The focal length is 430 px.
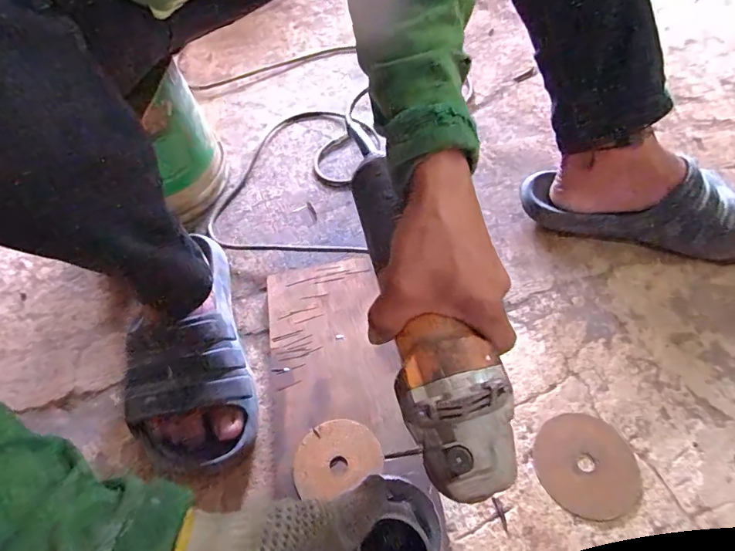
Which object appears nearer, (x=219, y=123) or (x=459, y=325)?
(x=459, y=325)

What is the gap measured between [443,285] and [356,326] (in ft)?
0.64

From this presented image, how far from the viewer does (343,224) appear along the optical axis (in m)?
0.57

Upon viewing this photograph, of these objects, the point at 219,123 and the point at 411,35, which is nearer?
the point at 411,35

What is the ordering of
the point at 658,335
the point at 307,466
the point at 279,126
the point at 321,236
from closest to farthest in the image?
1. the point at 307,466
2. the point at 658,335
3. the point at 321,236
4. the point at 279,126

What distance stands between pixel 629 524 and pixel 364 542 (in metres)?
0.24

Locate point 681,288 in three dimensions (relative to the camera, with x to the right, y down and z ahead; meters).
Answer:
(0.339, 0.014, 0.469)

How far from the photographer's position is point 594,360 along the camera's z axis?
44.0 centimetres

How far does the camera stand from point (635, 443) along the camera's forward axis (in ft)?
1.29

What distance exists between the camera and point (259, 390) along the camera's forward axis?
17.61 inches

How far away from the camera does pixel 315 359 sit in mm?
442

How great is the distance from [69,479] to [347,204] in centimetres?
43.5

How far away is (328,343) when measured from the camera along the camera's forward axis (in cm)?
45.0

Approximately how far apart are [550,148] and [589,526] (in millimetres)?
468

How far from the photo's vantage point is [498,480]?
27.1 centimetres

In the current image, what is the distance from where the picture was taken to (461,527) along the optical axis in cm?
36.4

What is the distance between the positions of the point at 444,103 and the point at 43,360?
49.7 cm

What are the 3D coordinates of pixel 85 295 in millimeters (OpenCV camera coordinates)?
(-330, 24, 508)

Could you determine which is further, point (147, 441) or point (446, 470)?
point (147, 441)

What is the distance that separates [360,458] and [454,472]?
0.454ft

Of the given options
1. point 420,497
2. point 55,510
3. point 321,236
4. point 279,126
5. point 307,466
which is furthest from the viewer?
point 279,126

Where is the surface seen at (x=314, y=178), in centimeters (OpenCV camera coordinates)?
(-7.5, -13.8, 62.1)

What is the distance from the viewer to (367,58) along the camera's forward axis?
315 mm
